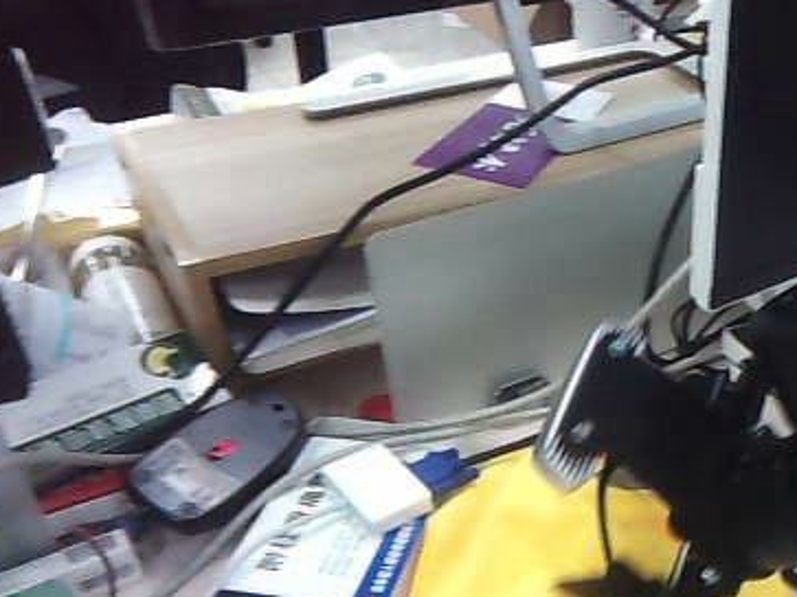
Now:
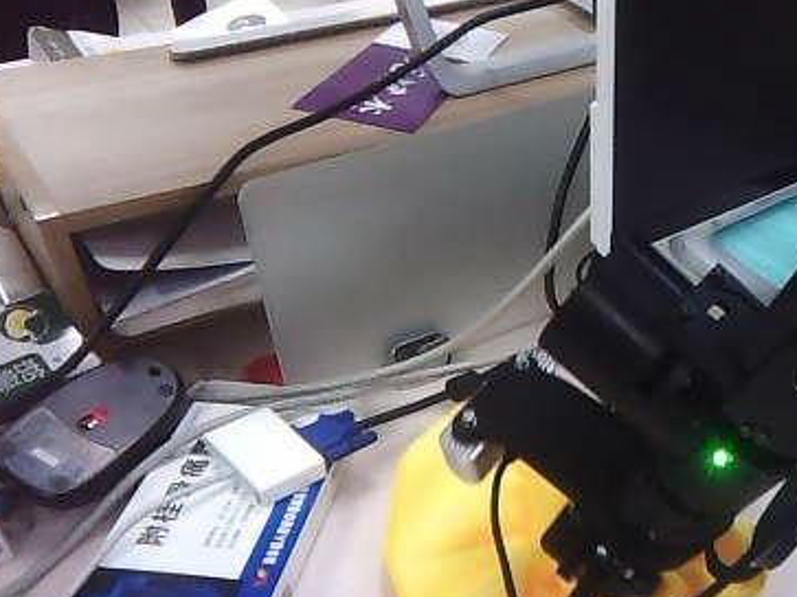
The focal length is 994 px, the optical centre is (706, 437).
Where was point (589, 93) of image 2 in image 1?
[694, 151]
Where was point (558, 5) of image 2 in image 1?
[664, 67]
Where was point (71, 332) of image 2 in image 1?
[205, 369]
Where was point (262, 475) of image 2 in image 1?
[373, 507]
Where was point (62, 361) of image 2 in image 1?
[196, 395]
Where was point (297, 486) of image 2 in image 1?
[405, 518]
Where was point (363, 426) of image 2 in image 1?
[467, 464]
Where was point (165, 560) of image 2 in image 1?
[282, 585]
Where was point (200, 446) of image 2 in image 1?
[317, 478]
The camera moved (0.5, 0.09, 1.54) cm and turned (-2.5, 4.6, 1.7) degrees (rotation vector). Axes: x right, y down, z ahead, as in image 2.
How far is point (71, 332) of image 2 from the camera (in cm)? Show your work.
In image 1: (205, 369)
Lens distortion: small
With the camera's turn undone = (205, 369) rotated by (2.5, -4.6, -1.7) degrees = (96, 338)
Disparity in x = 96 - 71 = 25 px
Pixels from centre = 96 - 706 = -610 px
Depth = (focal length × move right - pixels from centre × move ahead) / disparity = (994 × 0.5 - (-610) × 1.54) / 25 = (497 - (-939.4)) / 25 = 1436.4 / 25 = 57.5 cm
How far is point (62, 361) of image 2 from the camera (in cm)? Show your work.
In image 1: (196, 395)
Lens distortion: small
With the camera's turn undone = (196, 395) rotated by (2.5, -4.6, -1.7) degrees = (87, 366)
Disparity in x = 87 - 62 = 25 px
Pixels from centre = 87 - 706 = -619 px
Depth = (focal length × move right - pixels from centre × move ahead) / disparity = (994 × 0.5 - (-619) × 1.54) / 25 = (497 - (-953.26)) / 25 = 1450.26 / 25 = 58.0 cm
